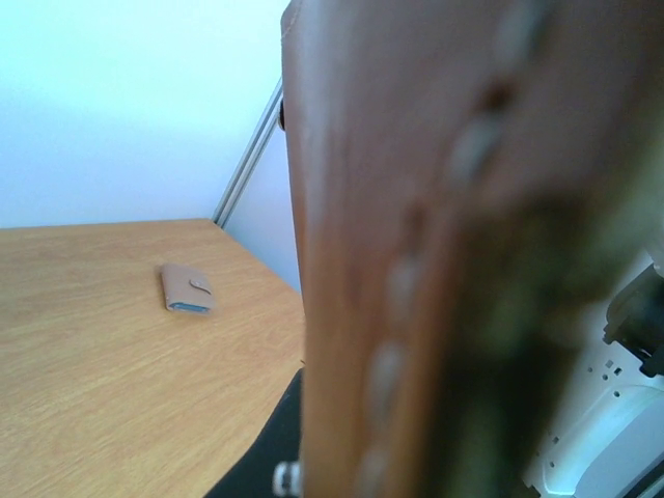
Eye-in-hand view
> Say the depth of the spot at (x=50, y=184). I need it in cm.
That's 62.0 cm.
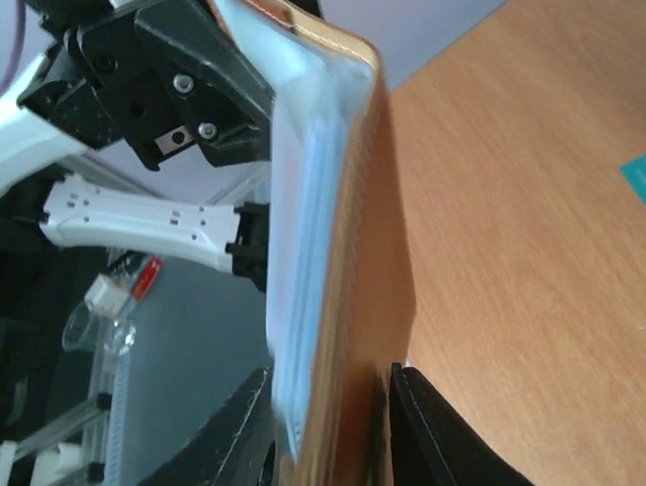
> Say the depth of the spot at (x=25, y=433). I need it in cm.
That's 264.9 cm.
